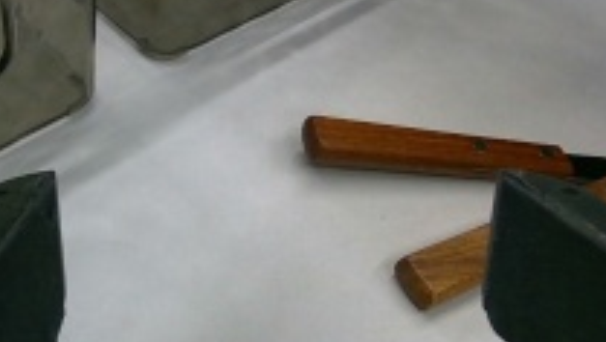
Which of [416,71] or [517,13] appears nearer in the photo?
[416,71]

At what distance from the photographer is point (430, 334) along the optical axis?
0.606ft

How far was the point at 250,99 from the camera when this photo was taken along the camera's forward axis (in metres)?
0.23

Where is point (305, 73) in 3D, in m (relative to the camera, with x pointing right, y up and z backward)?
(0.001, 0.038, -0.248)

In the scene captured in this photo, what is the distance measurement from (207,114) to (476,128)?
105 mm

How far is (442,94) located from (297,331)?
0.421 ft

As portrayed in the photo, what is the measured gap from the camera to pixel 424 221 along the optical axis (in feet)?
0.70

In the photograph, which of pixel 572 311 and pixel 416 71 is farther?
pixel 416 71

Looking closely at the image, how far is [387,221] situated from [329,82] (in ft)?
0.22

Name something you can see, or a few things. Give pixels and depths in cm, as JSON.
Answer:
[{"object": "wooden-handled knife", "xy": [430, 149], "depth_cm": 21.8}]

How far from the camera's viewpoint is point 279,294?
0.590 ft

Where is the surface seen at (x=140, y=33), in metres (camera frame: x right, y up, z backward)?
(-0.060, 0.051, -0.227)

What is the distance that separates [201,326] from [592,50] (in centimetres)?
23.8

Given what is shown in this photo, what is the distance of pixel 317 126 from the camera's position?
0.682ft

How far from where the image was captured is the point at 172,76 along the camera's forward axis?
228mm

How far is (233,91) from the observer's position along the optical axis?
23.1cm

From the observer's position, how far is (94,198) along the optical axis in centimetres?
18.4

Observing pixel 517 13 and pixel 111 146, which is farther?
pixel 517 13
